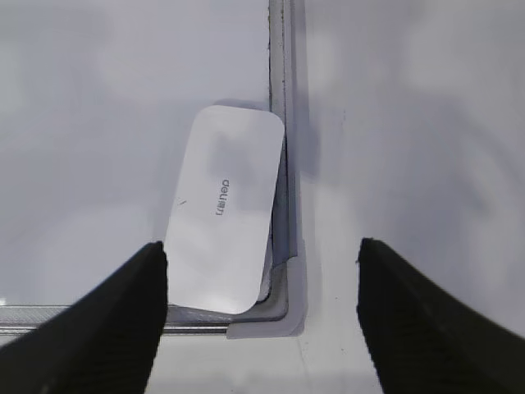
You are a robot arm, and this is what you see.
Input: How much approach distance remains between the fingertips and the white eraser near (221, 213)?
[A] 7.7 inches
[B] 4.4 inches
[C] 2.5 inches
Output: B
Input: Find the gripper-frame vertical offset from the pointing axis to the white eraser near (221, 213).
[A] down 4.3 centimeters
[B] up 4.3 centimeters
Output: A
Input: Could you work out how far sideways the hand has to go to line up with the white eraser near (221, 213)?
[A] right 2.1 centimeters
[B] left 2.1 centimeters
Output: B
